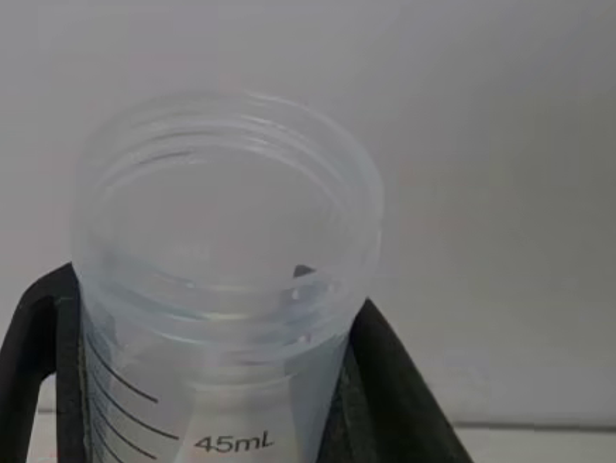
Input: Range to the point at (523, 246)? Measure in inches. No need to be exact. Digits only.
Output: 13
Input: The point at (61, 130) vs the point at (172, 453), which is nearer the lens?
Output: point at (172, 453)
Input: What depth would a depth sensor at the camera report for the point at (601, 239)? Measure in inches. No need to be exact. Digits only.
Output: 13
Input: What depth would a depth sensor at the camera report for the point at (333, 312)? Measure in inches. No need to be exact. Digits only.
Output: 4
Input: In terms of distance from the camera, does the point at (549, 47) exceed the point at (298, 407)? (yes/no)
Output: yes
